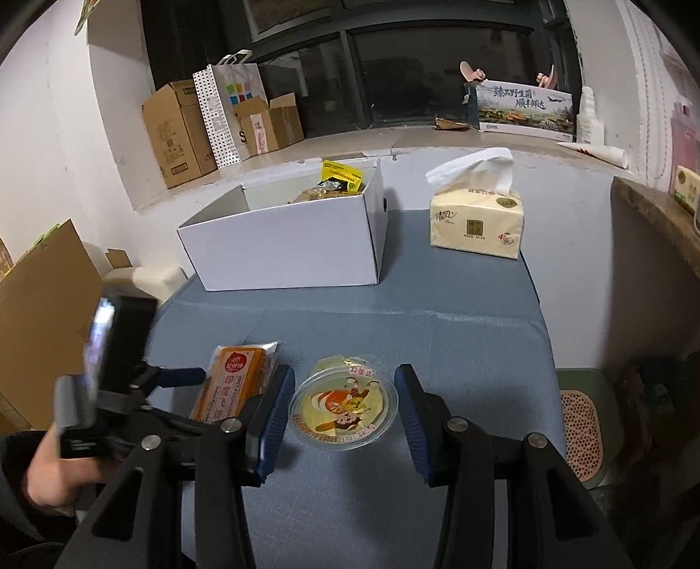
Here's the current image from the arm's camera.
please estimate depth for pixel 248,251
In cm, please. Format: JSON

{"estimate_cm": 34.9}

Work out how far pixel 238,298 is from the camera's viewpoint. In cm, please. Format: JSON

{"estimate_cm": 38.1}

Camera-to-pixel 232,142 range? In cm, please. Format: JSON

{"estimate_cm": 79.4}

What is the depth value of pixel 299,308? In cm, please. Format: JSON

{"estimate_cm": 33.6}

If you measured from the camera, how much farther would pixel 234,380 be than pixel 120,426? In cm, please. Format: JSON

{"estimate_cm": 13.6}

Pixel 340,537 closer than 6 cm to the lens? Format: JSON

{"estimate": false}

